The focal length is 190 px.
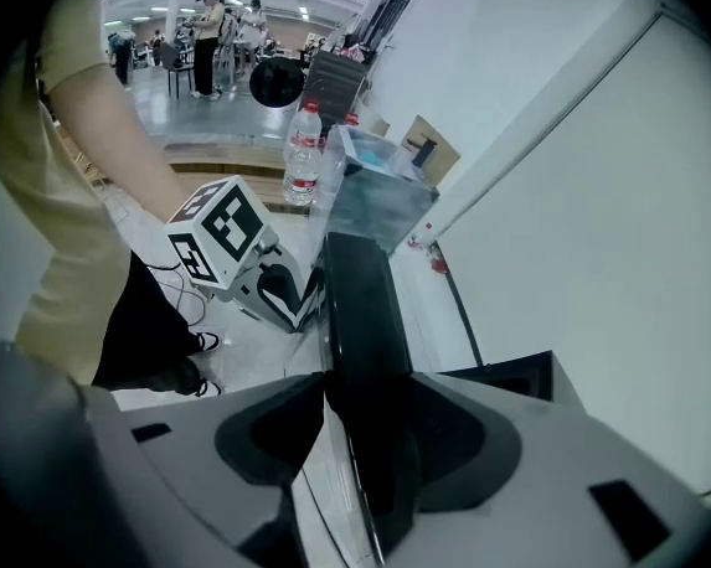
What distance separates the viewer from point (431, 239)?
47.76 inches

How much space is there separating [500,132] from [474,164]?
0.197 metres

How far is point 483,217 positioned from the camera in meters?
0.884

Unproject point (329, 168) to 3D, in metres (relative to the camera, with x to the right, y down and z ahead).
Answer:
(-0.153, -0.655, 0.962)

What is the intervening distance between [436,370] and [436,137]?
4.495 ft

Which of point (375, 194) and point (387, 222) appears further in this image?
point (387, 222)

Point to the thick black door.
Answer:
(365, 308)

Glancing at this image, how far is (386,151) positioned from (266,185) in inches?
40.05

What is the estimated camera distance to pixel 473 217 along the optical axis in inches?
37.11

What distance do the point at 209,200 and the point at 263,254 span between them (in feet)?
0.306

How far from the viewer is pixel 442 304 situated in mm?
1124

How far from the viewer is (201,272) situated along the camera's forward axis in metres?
0.156

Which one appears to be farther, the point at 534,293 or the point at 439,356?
the point at 439,356

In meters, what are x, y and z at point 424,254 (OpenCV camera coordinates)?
(0.488, -0.207, 1.259)

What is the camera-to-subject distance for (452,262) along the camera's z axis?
1097 millimetres

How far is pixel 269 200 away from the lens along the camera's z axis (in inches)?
53.85

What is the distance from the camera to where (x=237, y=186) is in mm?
145
